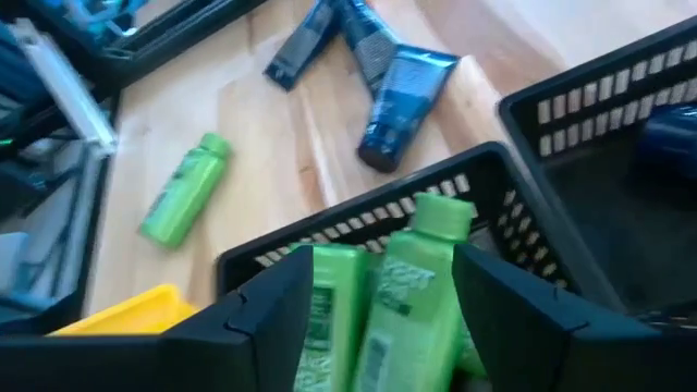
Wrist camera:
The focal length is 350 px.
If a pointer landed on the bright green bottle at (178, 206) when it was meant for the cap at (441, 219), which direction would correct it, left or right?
right

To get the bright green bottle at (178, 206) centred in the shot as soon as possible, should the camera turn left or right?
left

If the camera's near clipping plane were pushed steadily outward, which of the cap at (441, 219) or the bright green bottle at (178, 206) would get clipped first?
the cap

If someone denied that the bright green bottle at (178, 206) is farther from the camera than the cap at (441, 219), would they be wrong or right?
wrong

